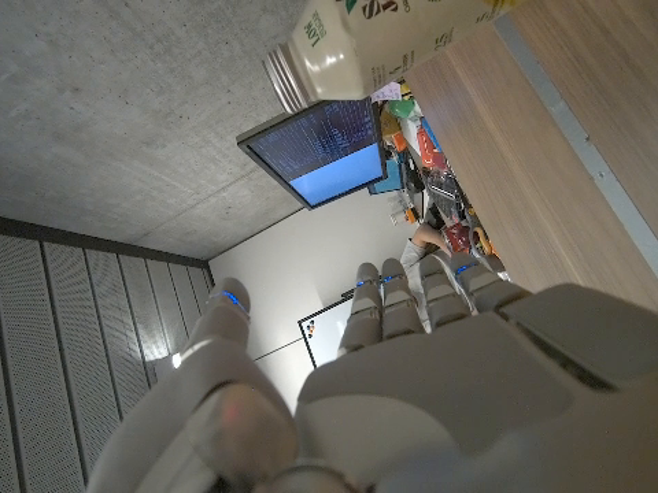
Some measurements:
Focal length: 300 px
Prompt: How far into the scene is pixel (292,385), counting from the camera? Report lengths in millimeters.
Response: 2228 millimeters.

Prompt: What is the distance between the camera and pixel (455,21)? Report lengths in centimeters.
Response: Approximately 18.2 centimeters.

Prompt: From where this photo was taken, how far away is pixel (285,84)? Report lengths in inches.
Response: Around 7.6 inches.

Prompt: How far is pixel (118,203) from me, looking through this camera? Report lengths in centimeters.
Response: Approximately 154.8 centimeters.

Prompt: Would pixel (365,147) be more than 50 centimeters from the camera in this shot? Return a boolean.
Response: True

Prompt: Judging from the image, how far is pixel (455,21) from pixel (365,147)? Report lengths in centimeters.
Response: It's about 89.8 centimeters.

